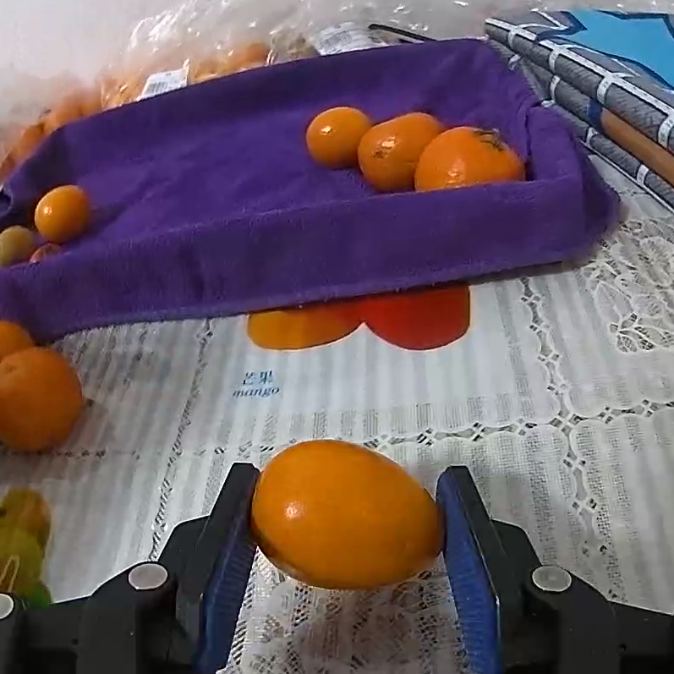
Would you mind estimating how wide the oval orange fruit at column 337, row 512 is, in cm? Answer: About 3.9cm.
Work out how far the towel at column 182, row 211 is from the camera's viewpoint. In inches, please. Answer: About 10.1in.
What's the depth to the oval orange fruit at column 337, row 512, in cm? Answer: About 9.7cm.
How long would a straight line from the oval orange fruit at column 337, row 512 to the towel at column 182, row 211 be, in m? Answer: About 0.208m.
